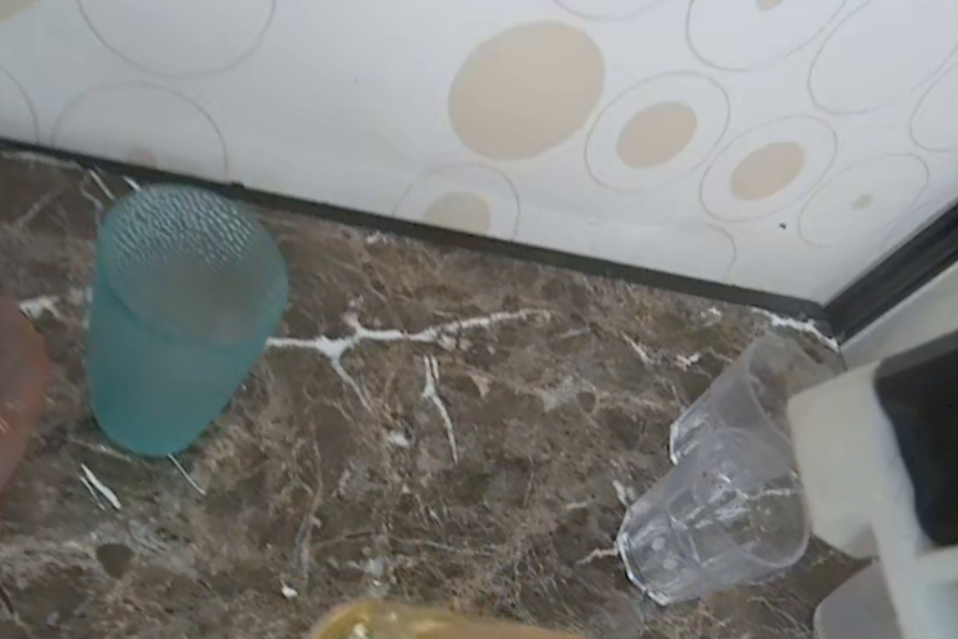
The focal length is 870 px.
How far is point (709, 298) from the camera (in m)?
0.732
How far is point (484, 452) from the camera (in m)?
0.547
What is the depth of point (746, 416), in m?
0.552
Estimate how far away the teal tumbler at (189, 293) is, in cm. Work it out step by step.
True span ≈ 12.1 cm
Opposite edges: (173, 453), (200, 191)
Span in the image = √((200 - 173)² + (453 - 191)²) = 263 px
Depth = focal length · true span / span in the image = 870 · 12.1 / 263 = 40.0 cm
